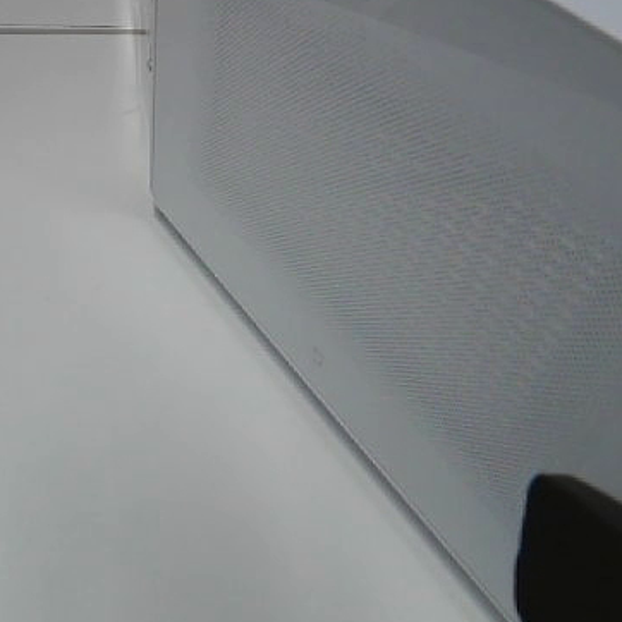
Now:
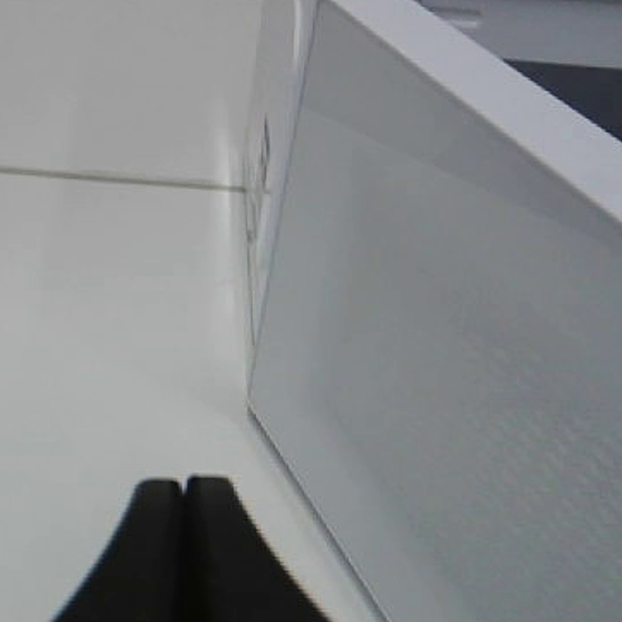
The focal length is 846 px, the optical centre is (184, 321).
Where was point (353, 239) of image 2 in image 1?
[211, 3]
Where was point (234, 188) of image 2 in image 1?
[136, 31]
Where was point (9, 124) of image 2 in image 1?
out of view
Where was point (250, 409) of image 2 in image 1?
[155, 207]
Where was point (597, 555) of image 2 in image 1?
[405, 210]
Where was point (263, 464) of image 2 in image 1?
[169, 250]
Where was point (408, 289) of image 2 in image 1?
[255, 32]
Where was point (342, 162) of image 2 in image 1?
out of view
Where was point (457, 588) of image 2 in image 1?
[320, 293]
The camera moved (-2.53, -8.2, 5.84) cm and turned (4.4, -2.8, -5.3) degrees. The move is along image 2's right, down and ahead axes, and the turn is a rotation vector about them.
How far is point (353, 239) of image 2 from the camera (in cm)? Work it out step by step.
Same point in image 1: (211, 3)
Lens distortion: small
Without the rotation = (211, 3) rotated by (-4.4, 2.8, 5.3) degrees = (277, 80)
Parallax in y = 80 - 239 = -159 px
Pixels from centre = 80 - 321 = -241 px
Depth = (focal length × move down - pixels from centre × move ahead) / parallax = (846 × (-8.2) - (-241) × 5.84) / (-159) = (-6937.2 - (-1407.44)) / (-159) = -5529.76 / (-159) = 34.8 cm
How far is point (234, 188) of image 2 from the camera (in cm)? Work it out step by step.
Same point in image 1: (136, 31)
Lens distortion: small
Without the rotation = (136, 31) rotated by (-4.4, 2.8, 5.3) degrees = (201, 101)
Parallax in y = 101 - 188 = -87 px
Pixels from centre = 101 - 321 = -220 px
Depth = (focal length × move down - pixels from centre × move ahead) / parallax = (846 × (-8.2) - (-220) × 5.84) / (-87) = (-6937.2 - (-1284.8)) / (-87) = -5652.4 / (-87) = 65.0 cm
